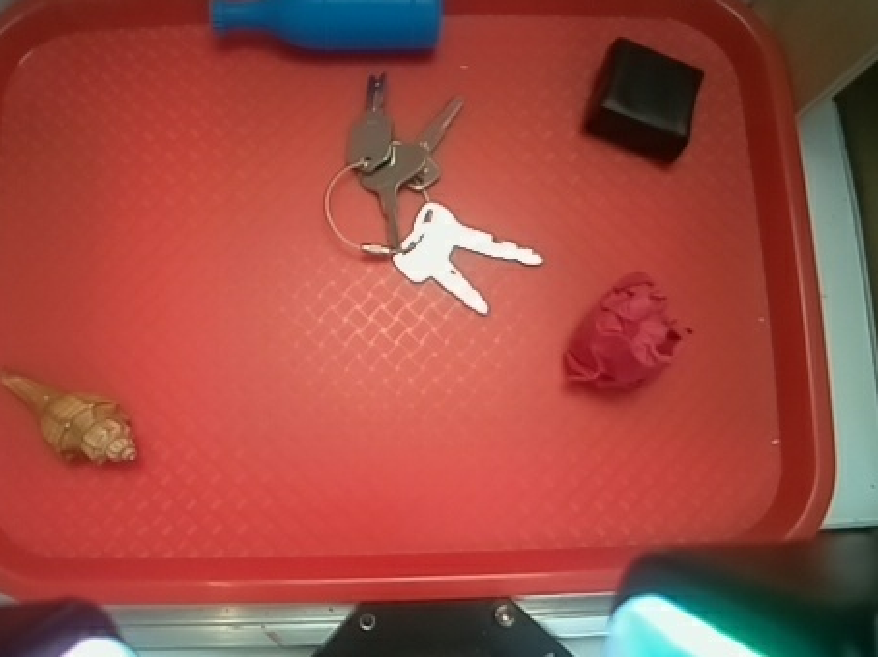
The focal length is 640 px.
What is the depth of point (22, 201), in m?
0.312
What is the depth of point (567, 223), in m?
0.316
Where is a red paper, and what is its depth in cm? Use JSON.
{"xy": [625, 333], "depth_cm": 29.4}
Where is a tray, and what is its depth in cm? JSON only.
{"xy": [376, 567], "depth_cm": 29.0}
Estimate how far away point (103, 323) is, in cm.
30.8
